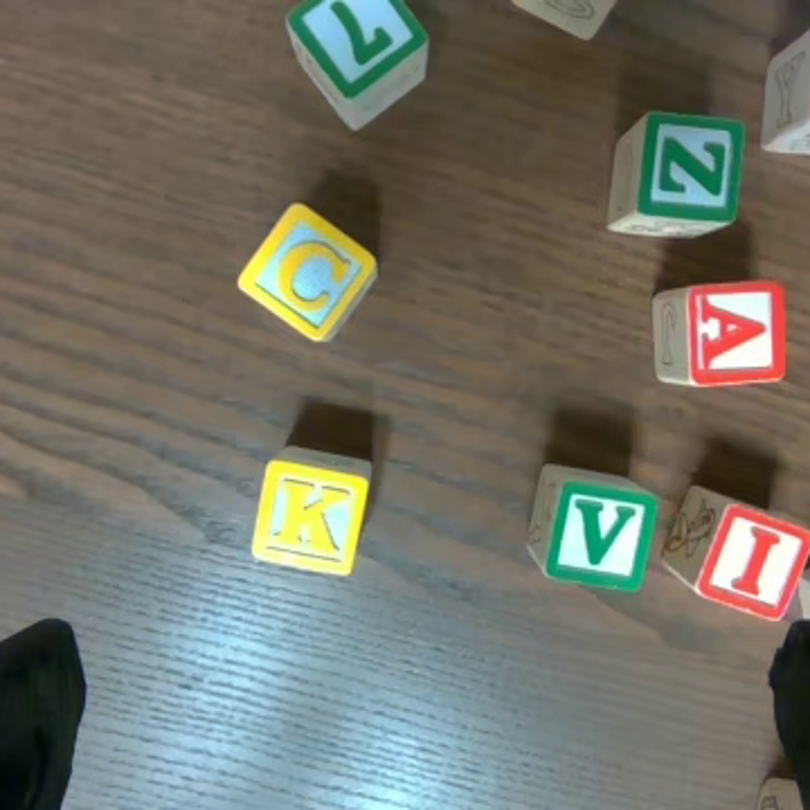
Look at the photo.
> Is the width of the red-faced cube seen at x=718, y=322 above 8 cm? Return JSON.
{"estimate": false}
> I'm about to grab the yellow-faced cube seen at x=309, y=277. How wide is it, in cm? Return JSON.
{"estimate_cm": 3.2}
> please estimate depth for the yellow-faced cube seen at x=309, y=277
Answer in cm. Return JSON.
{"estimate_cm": 20.9}
